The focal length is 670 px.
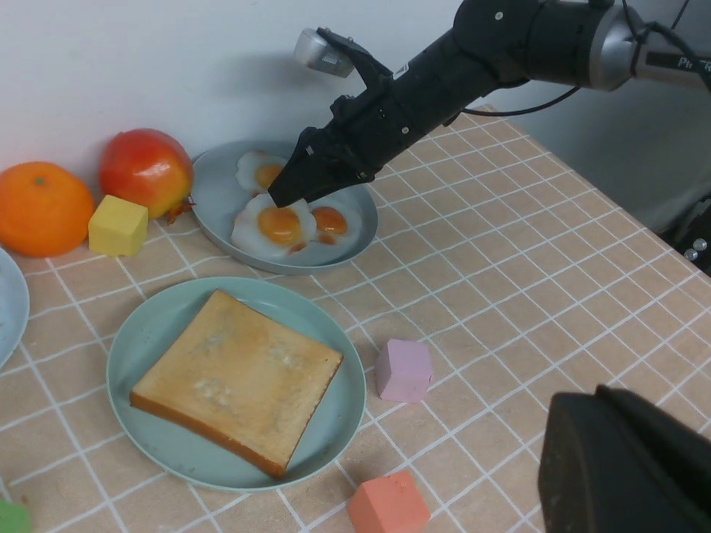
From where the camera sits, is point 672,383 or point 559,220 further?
point 559,220

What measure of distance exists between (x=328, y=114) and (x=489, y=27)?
285 millimetres

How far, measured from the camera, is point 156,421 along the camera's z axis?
1.496 feet

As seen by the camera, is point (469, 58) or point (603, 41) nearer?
point (603, 41)

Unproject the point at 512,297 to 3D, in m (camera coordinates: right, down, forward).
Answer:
(0.155, 0.030, 0.665)

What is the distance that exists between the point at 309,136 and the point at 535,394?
0.962 ft

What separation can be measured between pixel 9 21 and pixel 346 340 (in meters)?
0.331

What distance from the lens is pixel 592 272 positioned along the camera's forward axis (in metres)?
0.734

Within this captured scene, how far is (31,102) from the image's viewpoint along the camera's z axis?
504 millimetres

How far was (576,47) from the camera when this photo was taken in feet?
1.490

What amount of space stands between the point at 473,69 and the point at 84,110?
0.310m

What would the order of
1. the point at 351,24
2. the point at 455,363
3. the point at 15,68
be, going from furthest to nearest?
the point at 351,24 > the point at 455,363 > the point at 15,68

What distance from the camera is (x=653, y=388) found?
628 millimetres

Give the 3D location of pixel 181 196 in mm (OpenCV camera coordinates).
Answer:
(-152, -61, 581)

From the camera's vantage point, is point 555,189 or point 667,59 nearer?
point 667,59

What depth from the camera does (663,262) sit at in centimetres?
78.7

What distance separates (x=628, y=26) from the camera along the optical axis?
44.5 cm

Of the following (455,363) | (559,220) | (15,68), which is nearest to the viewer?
(15,68)

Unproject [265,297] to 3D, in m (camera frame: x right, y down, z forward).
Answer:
(-0.075, 0.026, 0.553)

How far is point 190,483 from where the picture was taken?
0.421 meters

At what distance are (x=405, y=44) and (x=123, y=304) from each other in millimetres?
426

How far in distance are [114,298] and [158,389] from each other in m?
0.106

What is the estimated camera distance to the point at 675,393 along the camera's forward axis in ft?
2.072
